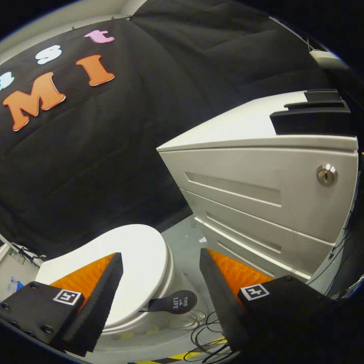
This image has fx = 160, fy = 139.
Compute the depth of the spot at pixel (156, 164) in camera coordinates.
A: 1049 millimetres
B: 664 millimetres
A
At what distance from the camera does the black cloth wall at (94, 151) appear?
A: 1704 millimetres
B: 848 millimetres
B
Does the spot at pixel (116, 178) lie beyond 2000 millimetres of the camera?
A: Yes
B: No
B
Depth of the spot at pixel (83, 83) from the viewer?
A: 205 millimetres
B: 305 millimetres
C: 676 millimetres
D: 455 millimetres
C
please estimate depth for the spot at pixel (119, 76)
A: 535 millimetres
B: 1545 millimetres
C: 1084 millimetres
D: 761 millimetres
D
Work out how far the spot at pixel (52, 104) is from the black cloth wall at (94, 151).
A: 471 millimetres
B: 224 millimetres
A
